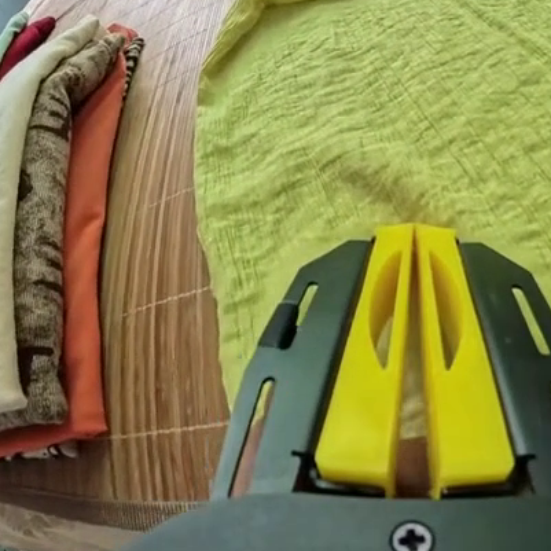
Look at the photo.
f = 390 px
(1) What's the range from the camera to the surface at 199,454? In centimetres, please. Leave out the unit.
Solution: 19.5
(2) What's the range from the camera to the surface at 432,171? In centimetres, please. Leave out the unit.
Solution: 19.4
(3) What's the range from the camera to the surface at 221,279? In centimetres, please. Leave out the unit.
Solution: 22.3
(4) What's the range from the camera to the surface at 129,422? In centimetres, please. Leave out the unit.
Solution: 22.3
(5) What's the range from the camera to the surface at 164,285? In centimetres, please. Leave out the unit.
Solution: 24.6
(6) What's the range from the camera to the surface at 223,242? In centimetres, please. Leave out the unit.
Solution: 23.5
